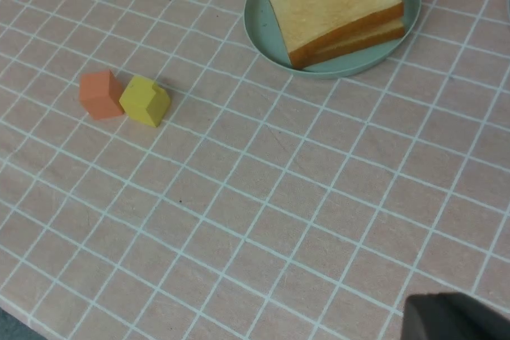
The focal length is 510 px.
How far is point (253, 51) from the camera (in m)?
0.56
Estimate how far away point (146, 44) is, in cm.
60.0
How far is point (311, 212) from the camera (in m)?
0.47
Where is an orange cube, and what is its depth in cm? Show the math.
Position in the image: (102, 88)
Edges: (97, 72), (105, 118)
Size in the image = sqrt((105 - 97)^2 + (118 - 72)^2) = 47 px
Physical size: about 5.0 cm
Distance = focal length * physical size / size in the image = 510 * 5.0 / 47 = 54.3 cm
